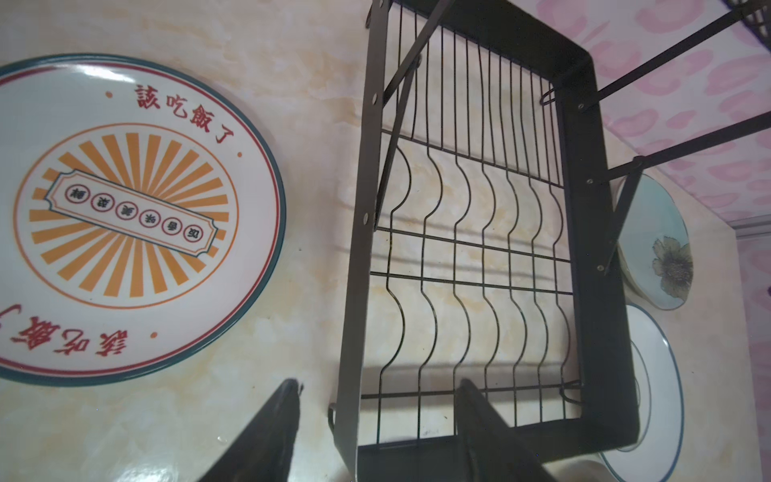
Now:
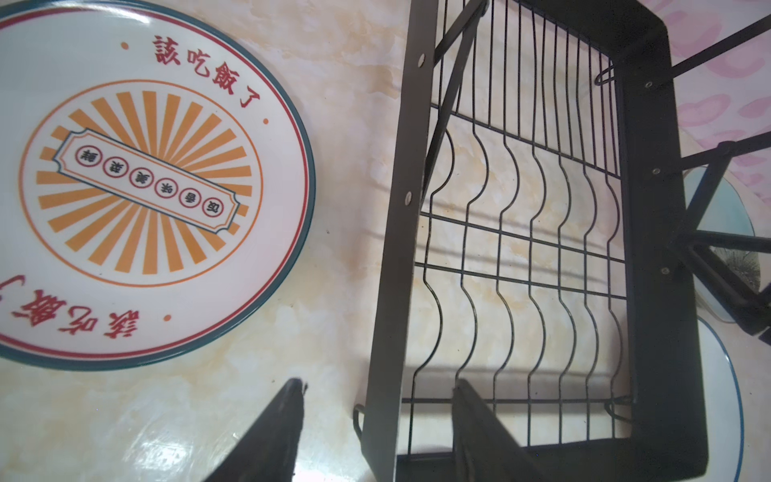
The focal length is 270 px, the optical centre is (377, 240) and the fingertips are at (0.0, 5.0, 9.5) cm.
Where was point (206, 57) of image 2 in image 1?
[183, 101]
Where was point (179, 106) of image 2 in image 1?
[160, 145]
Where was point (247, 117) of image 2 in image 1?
[222, 151]
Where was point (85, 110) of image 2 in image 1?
[73, 153]
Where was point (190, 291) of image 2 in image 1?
[173, 309]
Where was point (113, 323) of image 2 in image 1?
[103, 343]
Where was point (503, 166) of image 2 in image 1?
[459, 181]
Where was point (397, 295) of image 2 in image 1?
[357, 302]
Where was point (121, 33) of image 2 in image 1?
[105, 84]
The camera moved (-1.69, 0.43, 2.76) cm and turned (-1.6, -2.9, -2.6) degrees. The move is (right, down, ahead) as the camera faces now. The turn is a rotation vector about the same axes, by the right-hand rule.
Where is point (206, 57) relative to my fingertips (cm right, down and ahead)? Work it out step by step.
Same point in image 1: (183, 101)
Lens distortion: small
With the camera's turn undone = (183, 101) rotated by (1.6, 2.9, 2.6) degrees = (207, 88)
Disparity in y = 88 - 57 = 31 px
Pixels from centre = 88 - 240 = -152 px
Depth = (focal length × move down - pixels from centre × move ahead) / disparity = (270 × 0.43 - (-152) × 2.76) / 31 = (116.1 - (-419.52)) / 31 = 535.62 / 31 = 17.3 cm
Right of the camera ≈ -10.9 cm
Down from the camera ≈ -11.0 cm
From the fingertips = (right, down, depth) - fingertips = (-10.9, -11.0, 17.3) - (0.0, 5.0, 9.5) = (-10.9, -16.0, 7.8) cm
If I closed now, would that point be between the fingertips? no
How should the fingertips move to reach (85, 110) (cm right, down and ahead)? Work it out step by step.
Same point in image 1: (73, 153)
Lens distortion: small, but non-square pixels can throw off triangulation
Depth by eye ≈ 16.2 cm
Right of the camera ≈ -17.6 cm
Down from the camera ≈ -7.4 cm
From the fingertips = (right, down, depth) - fingertips = (-17.6, -7.4, 16.2) - (0.0, 5.0, 9.5) = (-17.6, -12.4, 6.7) cm
If I closed now, would that point be between the fingertips? no
